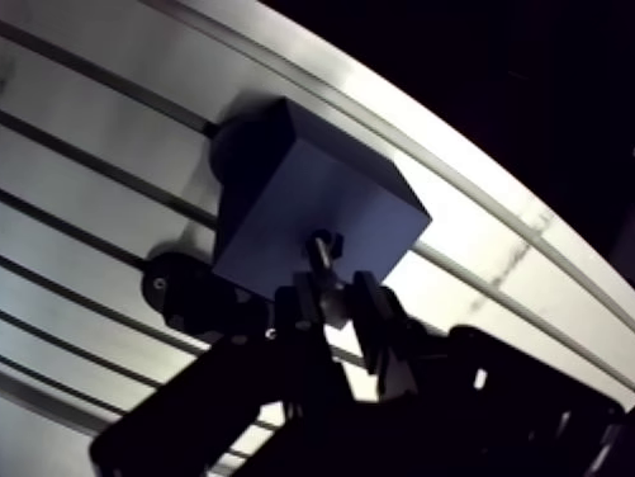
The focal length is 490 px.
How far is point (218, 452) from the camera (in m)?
0.116
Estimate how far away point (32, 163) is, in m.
0.270
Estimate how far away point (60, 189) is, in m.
0.279
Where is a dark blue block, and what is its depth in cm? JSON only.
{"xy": [311, 183], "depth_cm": 20.1}
